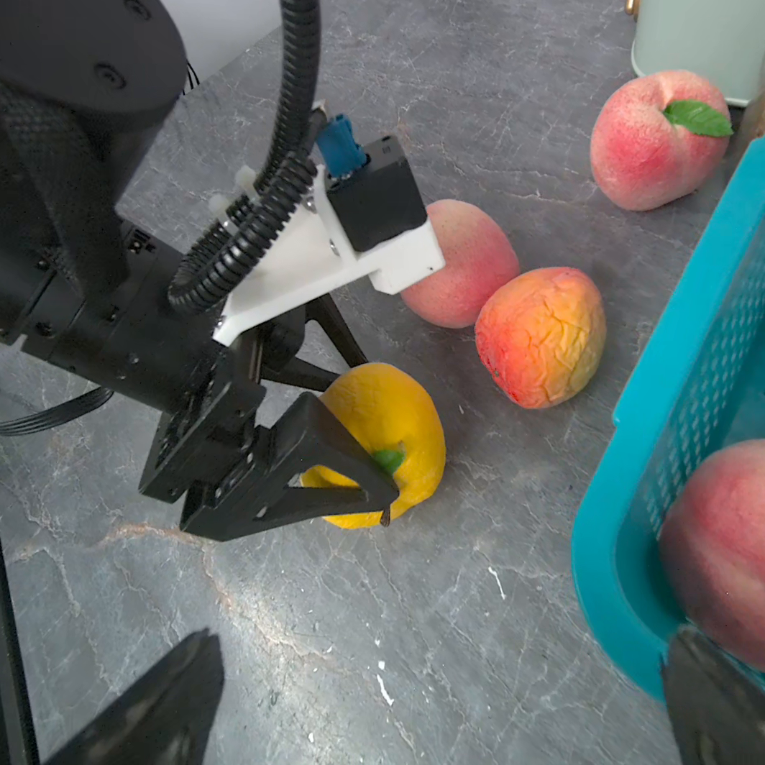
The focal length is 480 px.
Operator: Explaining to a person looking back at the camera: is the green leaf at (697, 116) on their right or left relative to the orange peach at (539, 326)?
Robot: left
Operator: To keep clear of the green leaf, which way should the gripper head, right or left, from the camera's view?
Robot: left
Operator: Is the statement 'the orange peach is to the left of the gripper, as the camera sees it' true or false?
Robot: false
